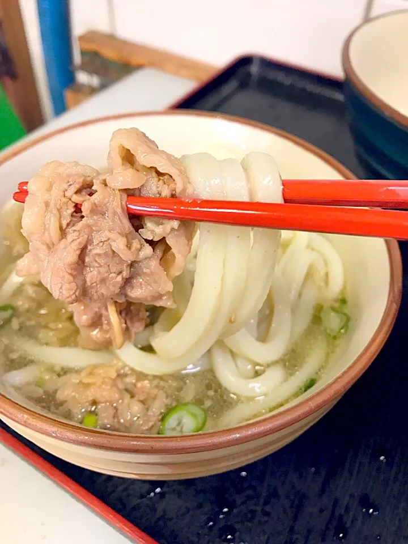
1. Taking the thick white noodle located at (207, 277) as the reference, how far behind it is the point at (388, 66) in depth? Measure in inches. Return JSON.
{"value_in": 6}
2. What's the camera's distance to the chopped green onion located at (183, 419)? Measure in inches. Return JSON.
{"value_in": 11}
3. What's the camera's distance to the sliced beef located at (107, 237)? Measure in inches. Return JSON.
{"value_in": 9}
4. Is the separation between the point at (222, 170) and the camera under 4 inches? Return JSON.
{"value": false}
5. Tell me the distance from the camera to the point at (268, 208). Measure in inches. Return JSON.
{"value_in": 9}
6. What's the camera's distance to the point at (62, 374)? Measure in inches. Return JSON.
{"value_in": 11}
